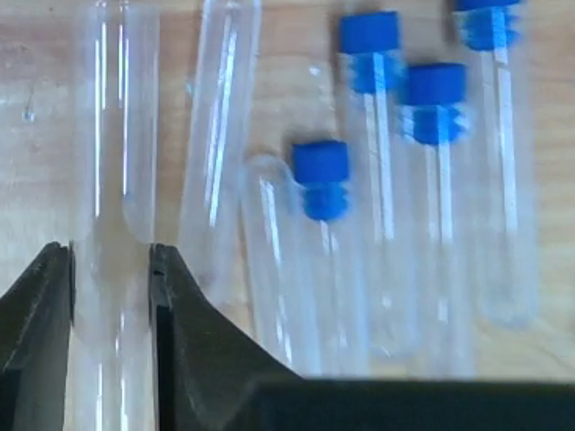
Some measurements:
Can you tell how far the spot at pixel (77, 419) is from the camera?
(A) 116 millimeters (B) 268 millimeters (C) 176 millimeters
C
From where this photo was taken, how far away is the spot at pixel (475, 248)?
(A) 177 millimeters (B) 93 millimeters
A
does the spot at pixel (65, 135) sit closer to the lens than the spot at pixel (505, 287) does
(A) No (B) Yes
B
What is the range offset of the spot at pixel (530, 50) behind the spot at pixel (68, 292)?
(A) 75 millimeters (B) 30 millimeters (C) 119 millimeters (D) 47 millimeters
B
